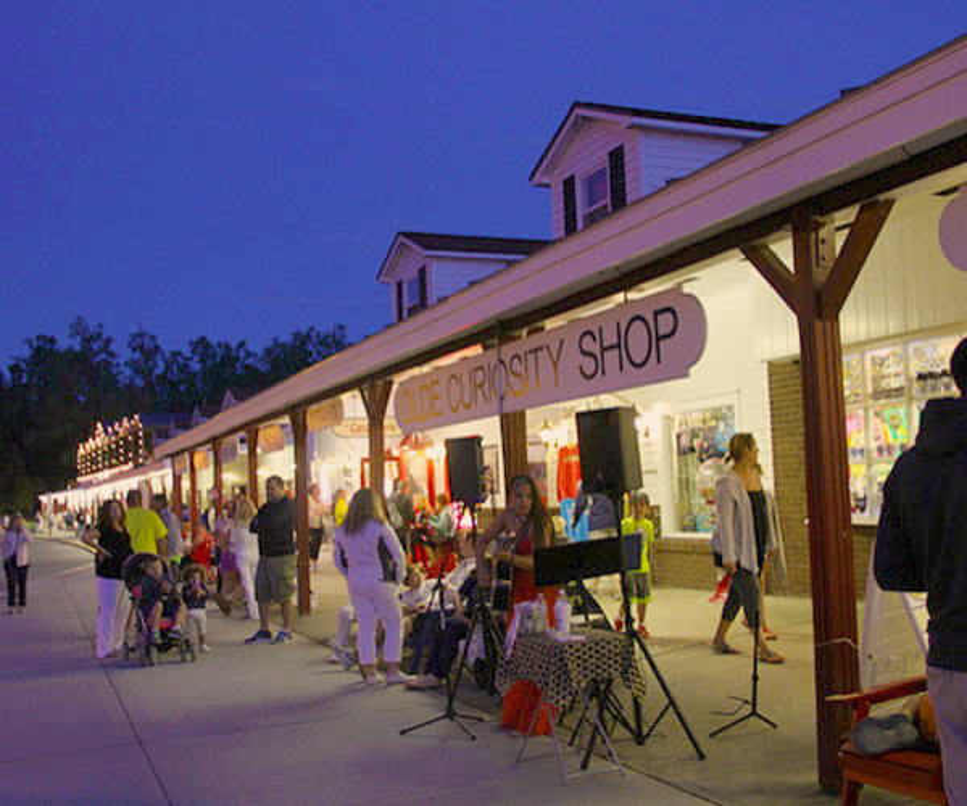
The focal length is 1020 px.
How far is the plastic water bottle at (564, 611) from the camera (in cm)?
625.8
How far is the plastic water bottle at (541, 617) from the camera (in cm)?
634.0
